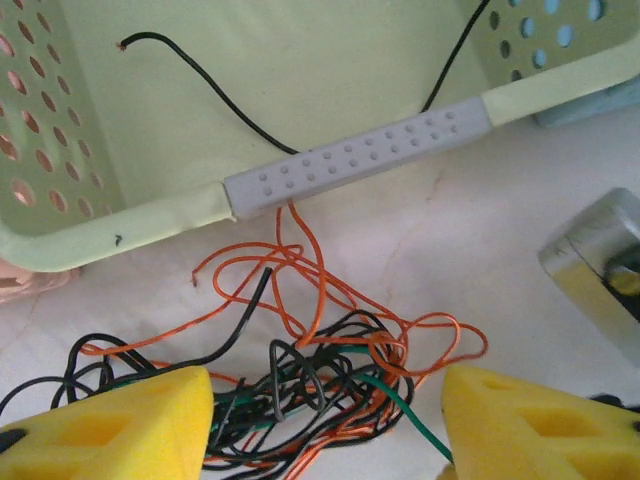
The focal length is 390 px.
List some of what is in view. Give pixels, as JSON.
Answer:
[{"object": "cables", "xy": [310, 375]}]

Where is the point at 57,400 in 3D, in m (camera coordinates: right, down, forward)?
(-0.116, 0.071, 0.171)

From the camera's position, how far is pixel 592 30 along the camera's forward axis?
0.449 ft

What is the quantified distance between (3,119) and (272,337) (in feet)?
0.43

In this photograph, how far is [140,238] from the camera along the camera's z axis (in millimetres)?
107

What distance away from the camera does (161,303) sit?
0.603 feet

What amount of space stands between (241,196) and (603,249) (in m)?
0.09

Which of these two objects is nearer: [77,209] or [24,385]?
[77,209]

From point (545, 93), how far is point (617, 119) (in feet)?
0.41

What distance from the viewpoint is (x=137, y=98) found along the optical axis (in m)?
0.19

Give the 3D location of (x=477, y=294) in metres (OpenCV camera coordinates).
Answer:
(0.077, 0.027, 0.192)

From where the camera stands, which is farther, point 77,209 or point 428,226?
point 428,226

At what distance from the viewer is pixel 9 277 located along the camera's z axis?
0.421 feet

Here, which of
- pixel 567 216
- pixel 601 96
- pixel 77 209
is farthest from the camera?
pixel 567 216

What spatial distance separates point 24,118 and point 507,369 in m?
0.23

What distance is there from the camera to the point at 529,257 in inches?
7.69

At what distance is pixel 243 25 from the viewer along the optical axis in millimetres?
194

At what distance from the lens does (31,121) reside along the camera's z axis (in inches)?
5.38
